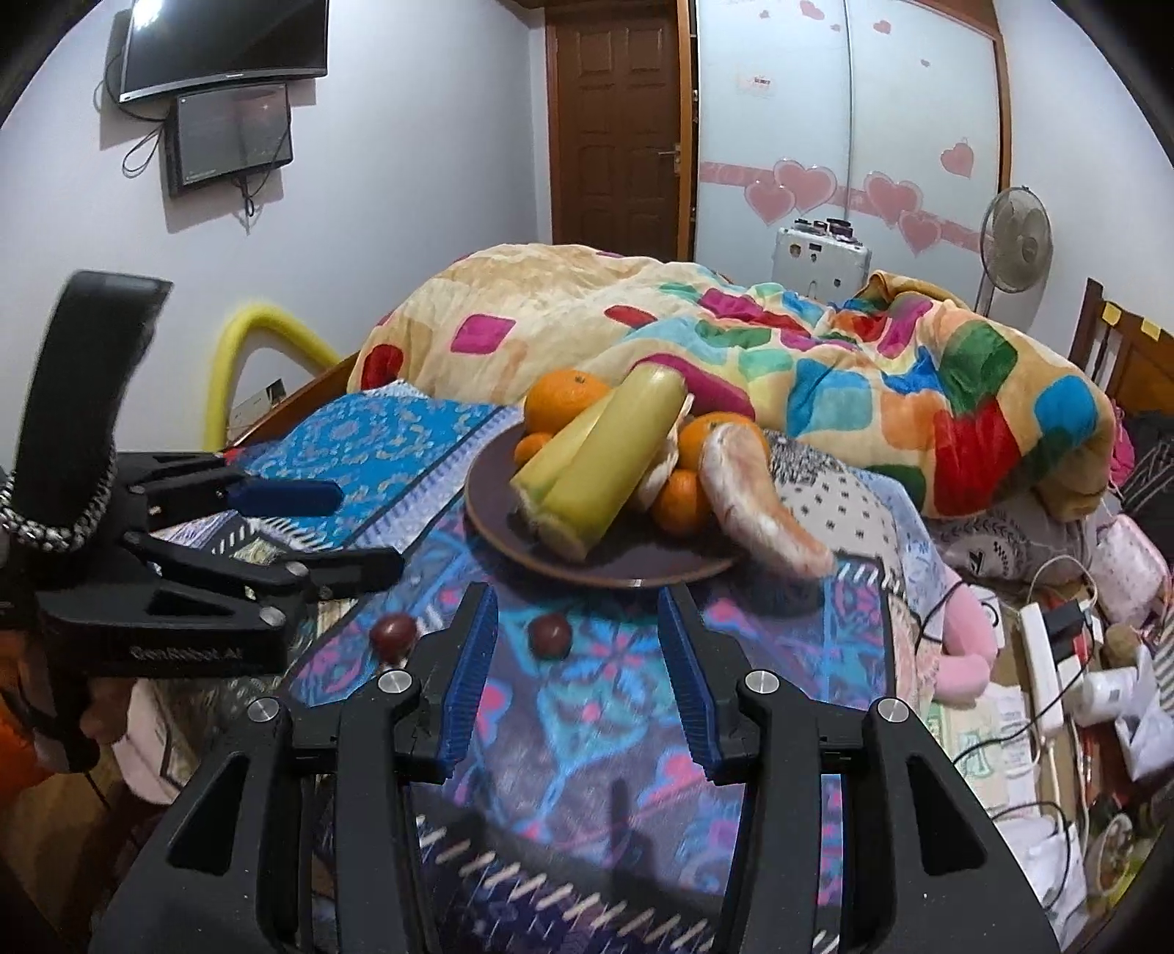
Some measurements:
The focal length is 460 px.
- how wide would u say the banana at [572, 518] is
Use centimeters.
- 3.6 cm
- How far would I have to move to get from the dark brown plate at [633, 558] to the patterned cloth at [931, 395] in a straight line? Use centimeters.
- 53.1 cm
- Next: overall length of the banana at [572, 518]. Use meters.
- 0.115 m
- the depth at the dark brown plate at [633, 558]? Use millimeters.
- 243 mm
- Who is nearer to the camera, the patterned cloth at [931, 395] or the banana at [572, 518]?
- the banana
